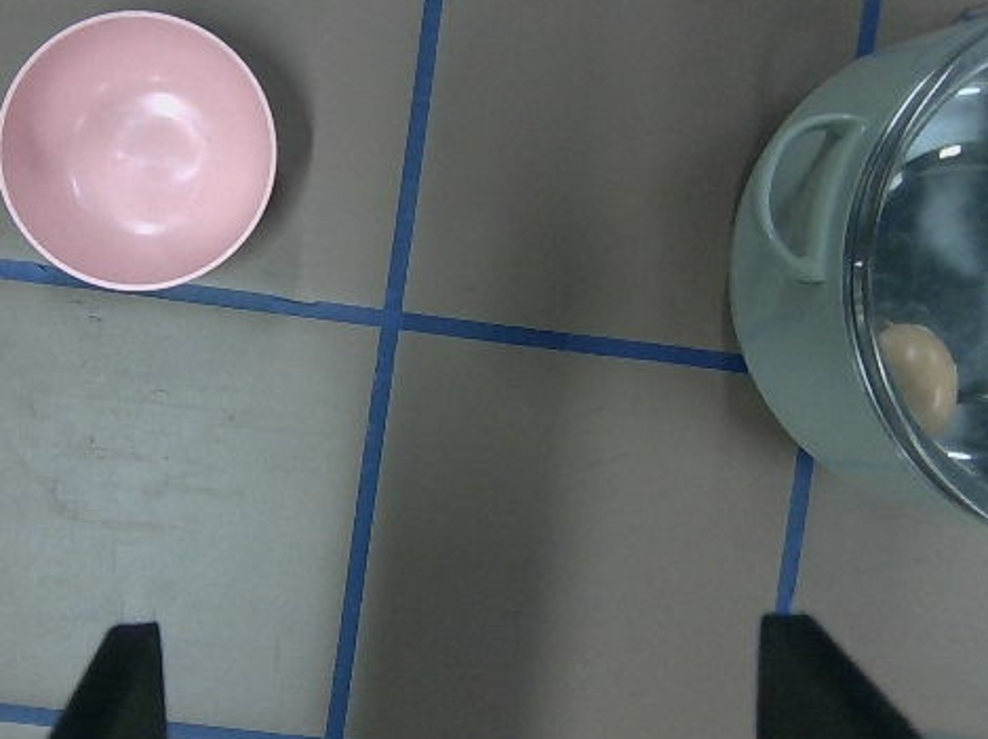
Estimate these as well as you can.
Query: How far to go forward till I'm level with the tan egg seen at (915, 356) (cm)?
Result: 34.3
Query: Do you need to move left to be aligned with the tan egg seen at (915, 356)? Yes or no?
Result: no
